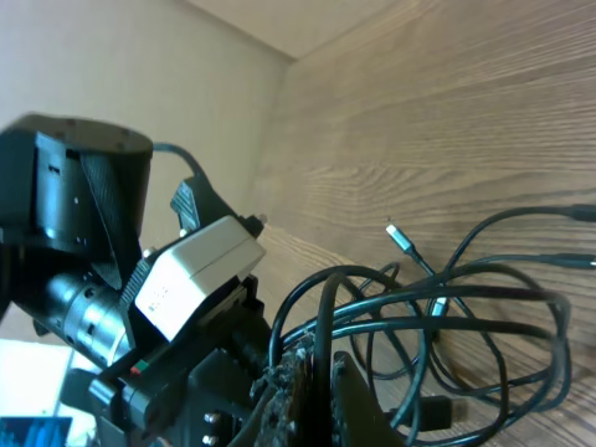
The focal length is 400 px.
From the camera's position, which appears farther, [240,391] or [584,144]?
[584,144]

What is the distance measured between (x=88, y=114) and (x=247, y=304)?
76.7 centimetres

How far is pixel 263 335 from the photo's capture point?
20.9 cm

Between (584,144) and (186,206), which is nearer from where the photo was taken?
(186,206)

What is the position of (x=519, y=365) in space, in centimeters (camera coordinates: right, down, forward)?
(16.1, 10.3, 28.0)

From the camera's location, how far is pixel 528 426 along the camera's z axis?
26.4 centimetres

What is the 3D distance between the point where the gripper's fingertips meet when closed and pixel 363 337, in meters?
0.373

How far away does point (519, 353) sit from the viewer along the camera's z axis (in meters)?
0.283

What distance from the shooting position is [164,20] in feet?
2.840

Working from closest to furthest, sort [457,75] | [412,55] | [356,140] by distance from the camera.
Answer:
[457,75] < [412,55] < [356,140]

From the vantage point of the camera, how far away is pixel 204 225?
18.1 centimetres

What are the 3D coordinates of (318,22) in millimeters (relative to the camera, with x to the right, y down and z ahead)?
(38, -363, 723)

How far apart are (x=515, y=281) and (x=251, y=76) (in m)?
0.812

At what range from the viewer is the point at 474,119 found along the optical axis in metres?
0.380

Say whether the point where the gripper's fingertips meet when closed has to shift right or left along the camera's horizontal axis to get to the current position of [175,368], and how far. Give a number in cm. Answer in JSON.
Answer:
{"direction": "left", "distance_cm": 6.1}

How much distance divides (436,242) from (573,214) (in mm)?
132

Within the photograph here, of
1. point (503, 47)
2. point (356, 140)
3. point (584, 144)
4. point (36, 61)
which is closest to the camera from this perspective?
point (584, 144)

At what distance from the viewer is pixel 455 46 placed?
0.434 m

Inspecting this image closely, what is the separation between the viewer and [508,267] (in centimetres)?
30.7

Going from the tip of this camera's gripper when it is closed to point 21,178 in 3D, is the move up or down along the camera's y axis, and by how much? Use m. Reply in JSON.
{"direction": "up", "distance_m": 0.056}

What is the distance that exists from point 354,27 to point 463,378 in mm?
591

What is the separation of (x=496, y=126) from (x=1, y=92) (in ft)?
2.848

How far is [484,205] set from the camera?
0.344 meters

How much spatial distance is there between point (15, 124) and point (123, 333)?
119 millimetres

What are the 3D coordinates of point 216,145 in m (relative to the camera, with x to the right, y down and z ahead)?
(-0.187, -0.181, 0.955)

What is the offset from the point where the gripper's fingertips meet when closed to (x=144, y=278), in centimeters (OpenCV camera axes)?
(-6.5, -1.3, 6.4)

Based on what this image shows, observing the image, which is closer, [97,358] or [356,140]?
[97,358]
